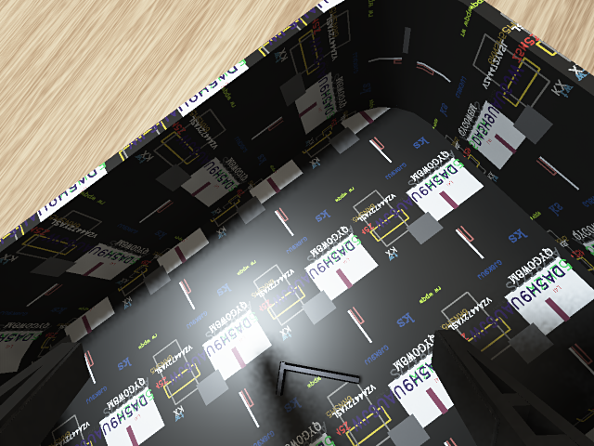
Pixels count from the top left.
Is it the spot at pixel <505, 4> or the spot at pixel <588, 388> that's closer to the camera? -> the spot at pixel <588, 388>
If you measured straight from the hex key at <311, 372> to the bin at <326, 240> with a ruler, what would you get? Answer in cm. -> 6.8 cm
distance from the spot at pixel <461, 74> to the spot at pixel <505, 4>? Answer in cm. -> 11.3 cm
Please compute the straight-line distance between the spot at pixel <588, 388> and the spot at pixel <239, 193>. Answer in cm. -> 19.2 cm
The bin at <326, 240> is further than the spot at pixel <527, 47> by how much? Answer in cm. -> 7.6 cm
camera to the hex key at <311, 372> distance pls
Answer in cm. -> 17.0 cm
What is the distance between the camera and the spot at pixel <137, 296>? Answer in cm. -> 20.5 cm
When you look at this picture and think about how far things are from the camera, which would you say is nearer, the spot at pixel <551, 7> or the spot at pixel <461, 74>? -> the spot at pixel <461, 74>
